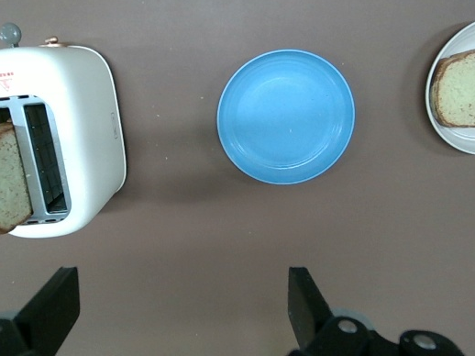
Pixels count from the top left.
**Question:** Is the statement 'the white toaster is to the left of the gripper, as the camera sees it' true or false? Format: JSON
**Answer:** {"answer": "true"}

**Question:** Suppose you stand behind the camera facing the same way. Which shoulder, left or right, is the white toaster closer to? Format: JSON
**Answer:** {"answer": "left"}

